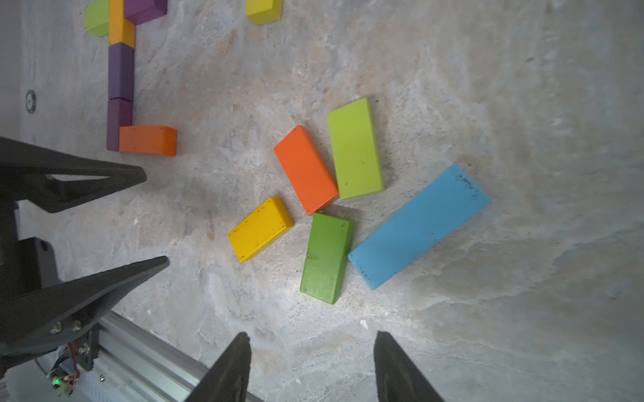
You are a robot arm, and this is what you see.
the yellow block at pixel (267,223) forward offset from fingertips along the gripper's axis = 106 millimeters
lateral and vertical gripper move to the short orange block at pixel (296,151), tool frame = 14 millimeters left / 49 millimeters up
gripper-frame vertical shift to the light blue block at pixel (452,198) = 35 millimeters up
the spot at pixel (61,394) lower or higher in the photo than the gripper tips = lower
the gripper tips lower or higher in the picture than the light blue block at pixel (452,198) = lower
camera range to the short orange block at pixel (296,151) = 178 millimeters
